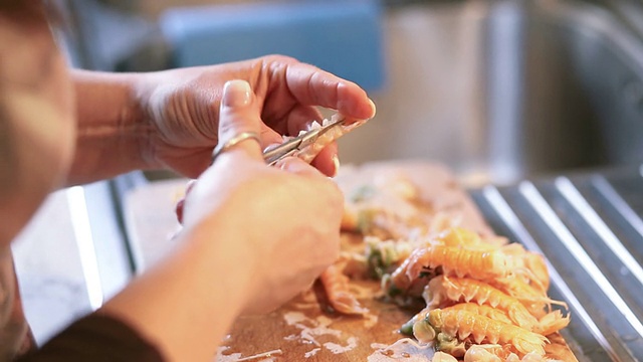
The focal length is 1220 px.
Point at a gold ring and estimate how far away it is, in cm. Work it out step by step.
Pixel: (233, 143)
Endpoints: (212, 153), (256, 133)
Span in pixels = √((256 - 212)² + (153 - 133)²) = 48 px
Actual span ≈ 2.5 cm
Distance from the camera = focal length × actual span / span in pixels = 1220 × 2.5 / 48 = 63.5 cm
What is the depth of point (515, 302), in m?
0.73
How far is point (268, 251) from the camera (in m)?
0.59
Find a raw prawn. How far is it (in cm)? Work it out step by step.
Pixel: (480, 331)
Endpoints: (418, 321), (548, 341)
Span in pixels = √((548 - 418)² + (341 - 321)²) = 132 px
Actual span ≈ 7.6 cm
Distance from the camera = focal length × actual span / span in pixels = 1220 × 7.6 / 132 = 70.2 cm
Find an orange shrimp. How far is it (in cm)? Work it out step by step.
Pixel: (450, 264)
Endpoints: (393, 272), (510, 260)
Span in pixels = √((510 - 393)² + (272 - 260)²) = 118 px
Actual span ≈ 7.1 cm
Distance from the camera = focal length × actual span / span in pixels = 1220 × 7.1 / 118 = 73.4 cm
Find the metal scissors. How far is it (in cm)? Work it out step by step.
Pixel: (297, 143)
Endpoints: (265, 160), (345, 119)
Span in pixels = √((345 - 265)² + (160 - 119)²) = 90 px
Actual span ≈ 5.0 cm
Distance from the camera = focal length × actual span / span in pixels = 1220 × 5.0 / 90 = 67.8 cm
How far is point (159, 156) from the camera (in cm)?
78.8
